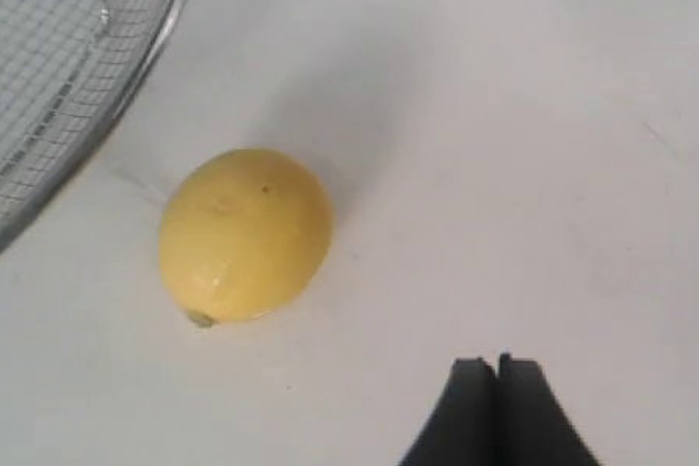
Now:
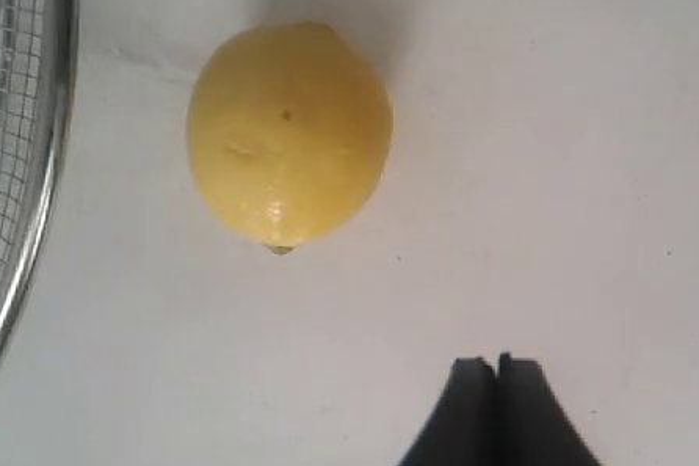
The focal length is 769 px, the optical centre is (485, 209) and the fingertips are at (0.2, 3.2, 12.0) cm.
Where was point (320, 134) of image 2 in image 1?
[286, 209]
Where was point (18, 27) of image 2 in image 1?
[53, 124]
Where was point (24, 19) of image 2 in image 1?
[63, 120]
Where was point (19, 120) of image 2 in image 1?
[19, 186]
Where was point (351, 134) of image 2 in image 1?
[306, 221]
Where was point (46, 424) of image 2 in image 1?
out of view
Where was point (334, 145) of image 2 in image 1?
[292, 223]
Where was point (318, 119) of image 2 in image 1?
[287, 200]
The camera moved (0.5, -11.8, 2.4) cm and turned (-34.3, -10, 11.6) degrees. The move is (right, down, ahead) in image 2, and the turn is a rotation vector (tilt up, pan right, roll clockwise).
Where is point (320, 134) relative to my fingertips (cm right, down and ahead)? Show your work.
In image 1: (286, 209)
Lens distortion: small
With the camera's turn undone = (286, 209) rotated by (34.3, 10, -11.6) degrees = (356, -267)
Disparity in y = -267 − 134 = -401 px
Pixels from centre = -267 − 209 = -476 px
Depth = (focal length × move down − pixels from centre × move ahead) / disparity = (769 × (-11.8) − (-476) × 2.4) / (-401) = (-9074.2 − (-1142.4)) / (-401) = -7931.8 / (-401) = 19.8 cm
Right of the camera = (x − centre x) × depth / focal length = (320 − 485) × 19.8 / 769 = -4.2 cm
Down from the camera = (y − centre y) × depth / focal length = (134 − 209) × 19.8 / 769 = -1.9 cm
Offset = (right, down, depth) − fingertips = (-4.2, -1.9, 19.8) − (0.2, 3.2, 12.0) = (-4.4, -5.1, 7.8) cm
Between the fingers? no
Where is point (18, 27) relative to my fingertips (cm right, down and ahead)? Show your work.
In image 1: (53, 124)
Lens distortion: small
With the camera's turn undone = (53, 124) rotated by (34.3, 10, -11.6) degrees = (77, -305)
Disparity in y = -305 − 27 = -332 px
Pixels from centre = -305 − 209 = -514 px
Depth = (focal length × move down − pixels from centre × move ahead) / disparity = (769 × (-11.8) − (-514) × 2.4) / (-332) = (-9074.2 − (-1233.6)) / (-332) = -7840.6 / (-332) = 23.6 cm
Right of the camera ≈ -14.1 cm
Down from the camera ≈ -5.5 cm
Offset = (right, down, depth) − fingertips = (-14.1, -5.5, 23.6) − (0.2, 3.2, 12.0) = (-14.3, -8.7, 11.6) cm
Between the fingers? no
